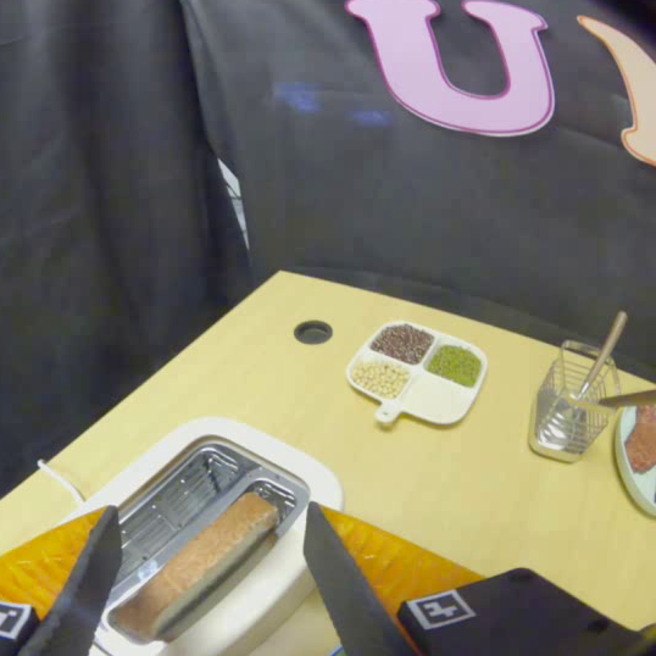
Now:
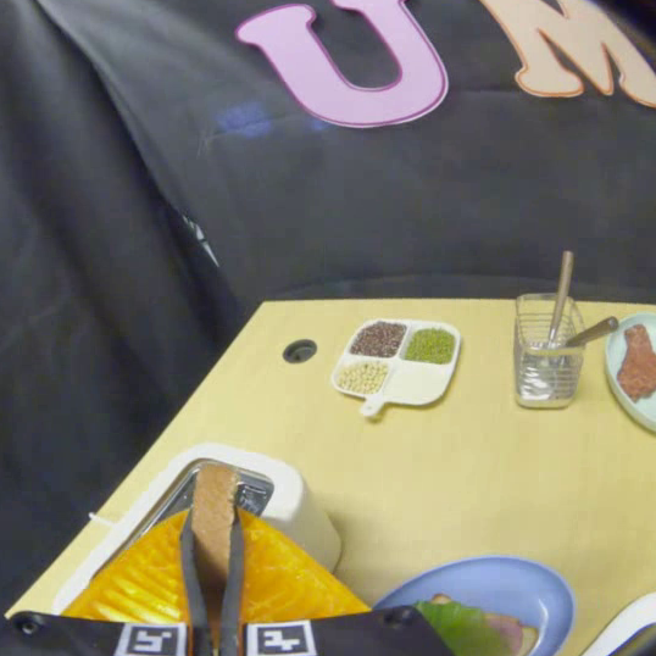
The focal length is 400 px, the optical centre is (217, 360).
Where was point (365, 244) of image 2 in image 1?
[407, 240]
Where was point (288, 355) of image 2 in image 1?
[299, 333]
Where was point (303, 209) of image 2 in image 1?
[356, 186]
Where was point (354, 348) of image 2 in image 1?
[375, 344]
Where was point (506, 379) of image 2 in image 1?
[523, 419]
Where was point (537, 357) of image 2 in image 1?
[567, 406]
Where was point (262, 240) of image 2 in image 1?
[300, 207]
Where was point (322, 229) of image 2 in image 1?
[368, 213]
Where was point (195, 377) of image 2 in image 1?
[181, 332]
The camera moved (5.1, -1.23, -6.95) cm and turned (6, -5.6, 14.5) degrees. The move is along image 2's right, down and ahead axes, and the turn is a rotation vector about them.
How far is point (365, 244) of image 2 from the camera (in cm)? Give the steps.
In image 1: (407, 240)
Lens distortion: too large to triangulate
Depth by eye ≈ 66.0 cm
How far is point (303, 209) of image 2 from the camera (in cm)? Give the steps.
In image 1: (356, 186)
Lens distortion: too large to triangulate
Depth by eye ≈ 67.2 cm
